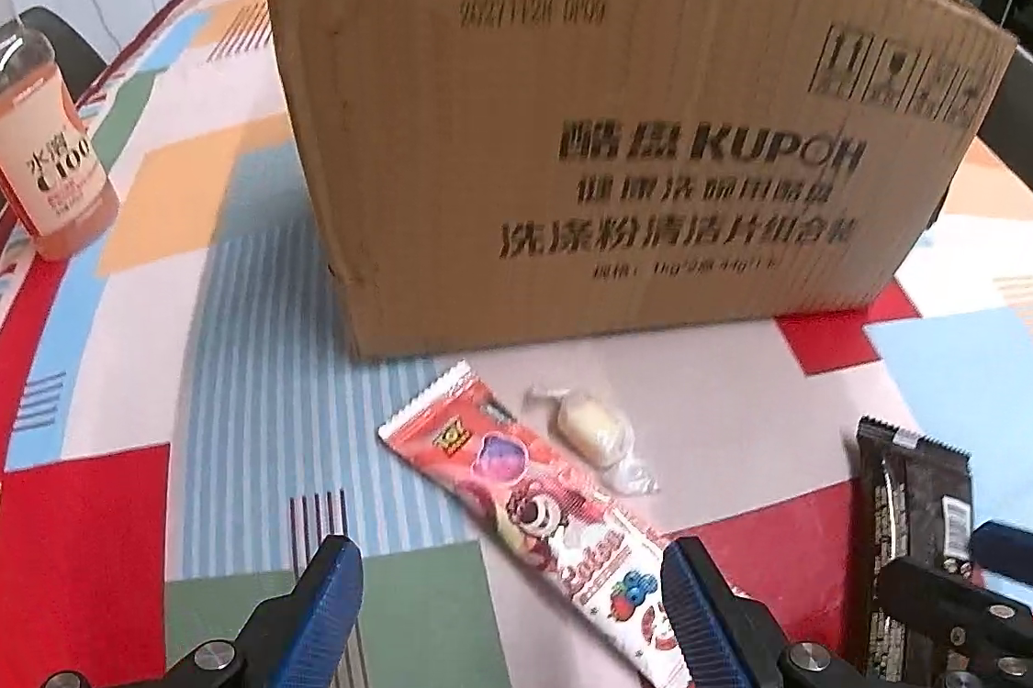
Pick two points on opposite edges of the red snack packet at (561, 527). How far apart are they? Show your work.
True size ≈ 3.3 cm
Opposite edges: (527, 565), (599, 487)
Size in the image = √((599 - 527)² + (565 - 487)²) = 106 px
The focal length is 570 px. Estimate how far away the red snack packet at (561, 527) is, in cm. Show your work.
Depth = focal length × true size / size in the image = 570 × 3.3 / 106 = 17.7 cm
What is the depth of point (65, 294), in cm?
23.3
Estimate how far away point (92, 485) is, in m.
0.18
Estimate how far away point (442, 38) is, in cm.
10.5
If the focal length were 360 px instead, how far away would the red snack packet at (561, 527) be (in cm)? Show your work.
Depth = focal length × true size / size in the image = 360 × 3.3 / 106 = 11.2 cm
